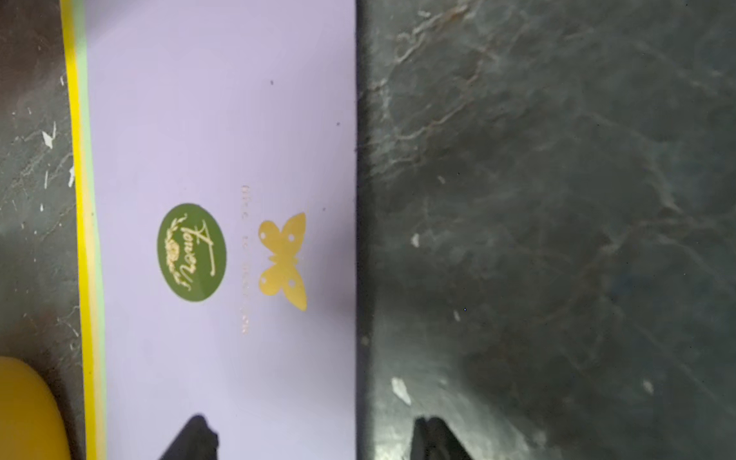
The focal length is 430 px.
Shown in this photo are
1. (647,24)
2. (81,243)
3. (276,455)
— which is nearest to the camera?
(647,24)

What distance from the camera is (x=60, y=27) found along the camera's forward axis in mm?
168

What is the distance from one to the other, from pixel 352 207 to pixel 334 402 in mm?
53

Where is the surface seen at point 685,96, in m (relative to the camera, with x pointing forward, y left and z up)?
(0.089, -0.061, 0.025)

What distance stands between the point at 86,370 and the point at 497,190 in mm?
183

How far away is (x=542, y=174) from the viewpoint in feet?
0.33

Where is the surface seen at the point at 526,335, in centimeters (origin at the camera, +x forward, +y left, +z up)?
(10.7, -3.5, -2.2)

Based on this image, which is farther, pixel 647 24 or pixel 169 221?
pixel 169 221

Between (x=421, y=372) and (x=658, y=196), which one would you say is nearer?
(x=658, y=196)

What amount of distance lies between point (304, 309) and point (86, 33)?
137 mm

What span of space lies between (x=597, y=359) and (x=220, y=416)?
0.12m

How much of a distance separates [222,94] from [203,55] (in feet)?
0.05

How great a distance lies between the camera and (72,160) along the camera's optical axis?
172 millimetres

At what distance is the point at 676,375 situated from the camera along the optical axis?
0.316 ft

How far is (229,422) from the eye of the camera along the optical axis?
147mm

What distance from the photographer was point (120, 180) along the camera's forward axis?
158 millimetres

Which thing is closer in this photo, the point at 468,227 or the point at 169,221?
the point at 468,227

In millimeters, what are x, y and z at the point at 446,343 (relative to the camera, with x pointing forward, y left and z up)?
(115, -19, -26)

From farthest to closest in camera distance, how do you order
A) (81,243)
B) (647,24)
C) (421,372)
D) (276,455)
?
(81,243) → (276,455) → (421,372) → (647,24)

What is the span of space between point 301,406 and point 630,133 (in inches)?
4.27

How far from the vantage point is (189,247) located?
0.15m

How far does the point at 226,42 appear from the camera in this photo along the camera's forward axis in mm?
130

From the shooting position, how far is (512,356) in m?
0.11
